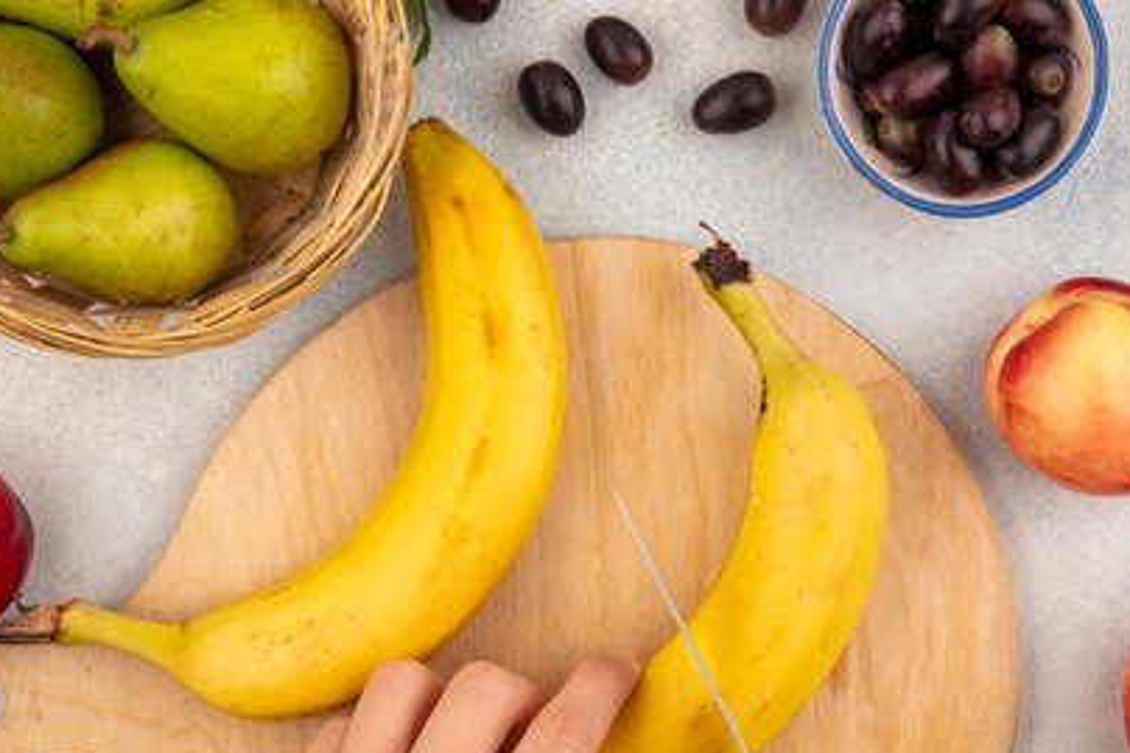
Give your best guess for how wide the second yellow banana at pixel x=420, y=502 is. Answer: I'd estimate 4.2 cm.
